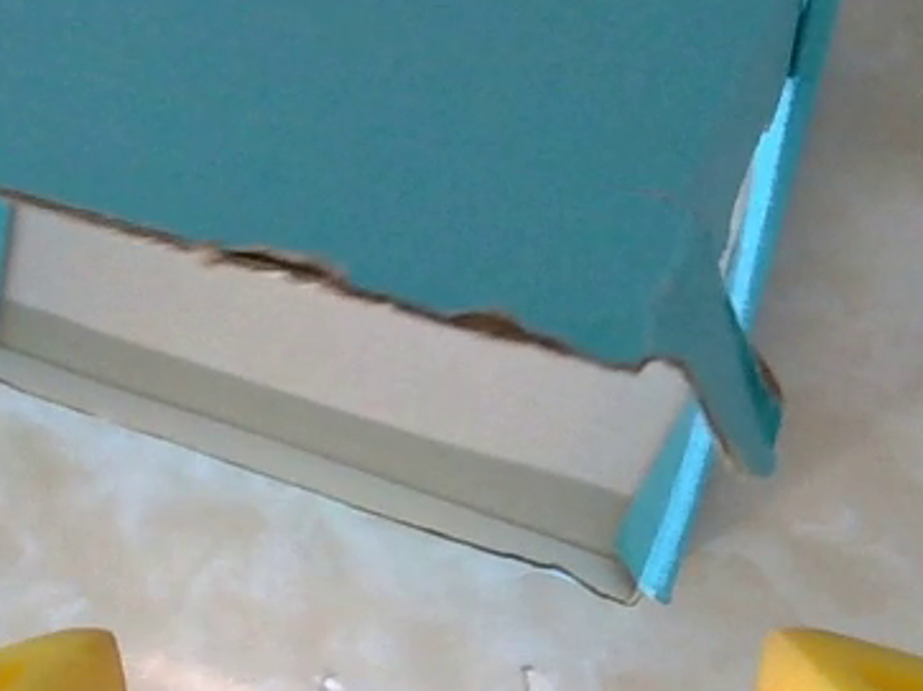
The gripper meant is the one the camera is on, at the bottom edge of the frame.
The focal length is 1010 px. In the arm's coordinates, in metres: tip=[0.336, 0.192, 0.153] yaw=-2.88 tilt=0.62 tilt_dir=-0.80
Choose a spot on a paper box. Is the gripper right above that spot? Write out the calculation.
Paper box: at (363, 182)
Spot straight below the gripper: (636, 504)
Offset right in the image ≈ -0.005 m
Offset up in the image ≈ 0.046 m
Image right, in the arm's axes = (cos(yaw), sin(yaw)) = (cos(-2.88), sin(-2.88)) = (-0.966, -0.259)
Image up, in the arm's axes = (-sin(yaw), cos(yaw)) = (0.259, -0.966)
Move = offset right × image right + offset up × image up = -0.005 × (-0.966, -0.259) + 0.046 × (0.259, -0.966) = (0.017, -0.043) m
Goal = tip + move = (0.336, 0.192) + (0.017, -0.043) = (0.353, 0.149) m
Distance to move = √(0.017² + (-0.043)²) = 0.046 m
Lined up (within 0.02 m)? 0.046 ≥ 0.02, so no
